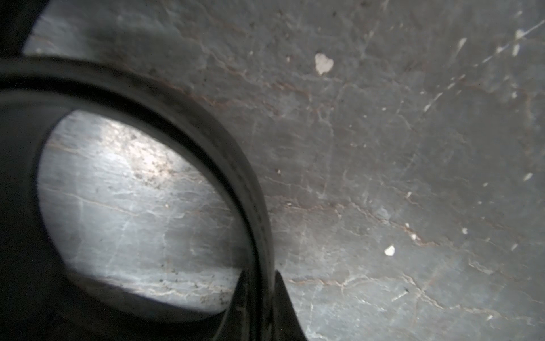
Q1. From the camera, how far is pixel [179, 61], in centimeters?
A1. about 6.7 cm

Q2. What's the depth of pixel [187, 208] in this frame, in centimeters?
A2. about 8.6 cm

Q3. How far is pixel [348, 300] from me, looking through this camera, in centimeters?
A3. about 12.9 cm

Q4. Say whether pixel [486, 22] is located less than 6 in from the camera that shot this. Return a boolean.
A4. true

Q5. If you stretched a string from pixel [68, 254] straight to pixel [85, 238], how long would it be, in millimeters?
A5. about 11 mm

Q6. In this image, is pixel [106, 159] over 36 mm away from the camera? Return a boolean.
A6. true

